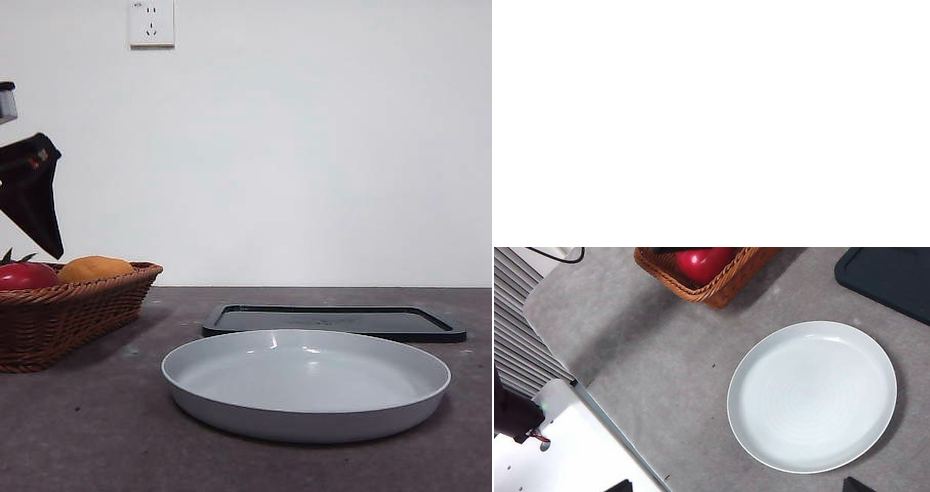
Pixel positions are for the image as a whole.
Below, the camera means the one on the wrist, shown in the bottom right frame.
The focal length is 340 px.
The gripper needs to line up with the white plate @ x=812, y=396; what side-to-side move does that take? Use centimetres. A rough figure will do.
Right by 9 cm.
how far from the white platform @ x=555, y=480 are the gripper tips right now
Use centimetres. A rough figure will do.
45 cm.
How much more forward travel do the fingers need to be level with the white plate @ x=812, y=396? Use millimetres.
263 mm.
